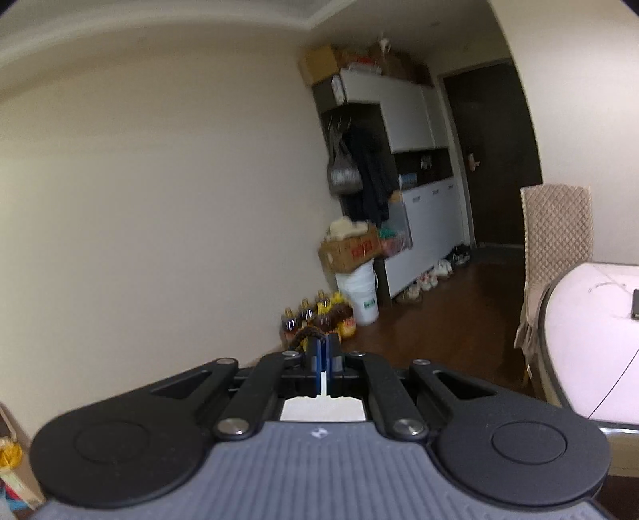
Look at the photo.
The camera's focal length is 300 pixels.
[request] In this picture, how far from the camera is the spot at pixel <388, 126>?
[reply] About 223.3 centimetres.
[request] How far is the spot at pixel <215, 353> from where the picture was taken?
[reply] About 173.6 centimetres.
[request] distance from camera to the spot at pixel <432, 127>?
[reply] About 273.1 centimetres.
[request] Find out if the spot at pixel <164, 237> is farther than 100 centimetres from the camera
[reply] Yes.
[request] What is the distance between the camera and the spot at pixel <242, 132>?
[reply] About 176.4 centimetres.
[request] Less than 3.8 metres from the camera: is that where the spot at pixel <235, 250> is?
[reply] Yes.
